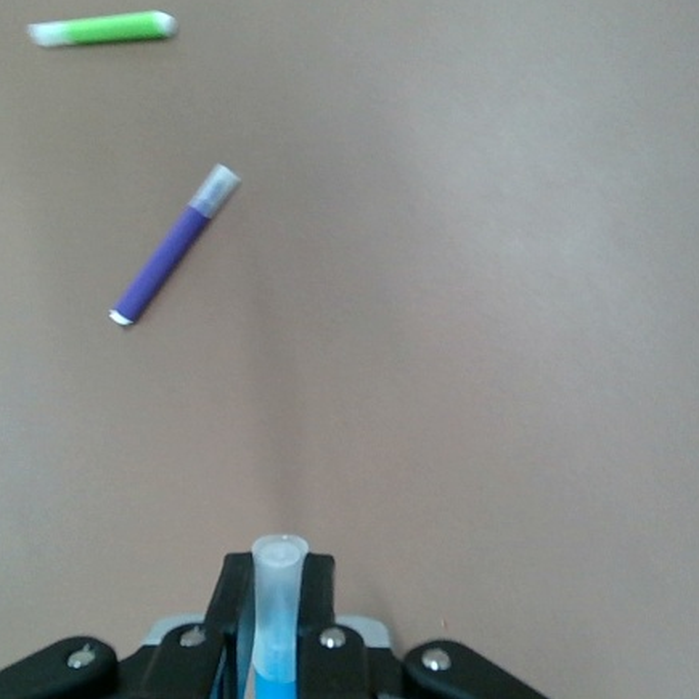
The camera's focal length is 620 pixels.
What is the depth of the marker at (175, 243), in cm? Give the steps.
Actual size: about 13.1 cm
Edges: (118, 321), (230, 170)
Size in the image = sqrt((230 - 118)^2 + (321 - 170)^2) = 188 px
Depth = focal length * actual size / size in the image = 620 * 13.1 / 188 = 43.2 cm
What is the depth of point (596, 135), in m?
0.351
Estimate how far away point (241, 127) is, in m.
0.437
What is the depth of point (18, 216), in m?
0.503
